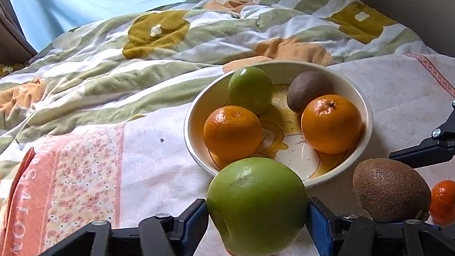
Should a centred tool travel away from or towards the left side of the frame to grab the kiwi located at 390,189?
away from
To find the kiwi in the image after spotting the green fruit located at 256,199, should I look right or left?
right
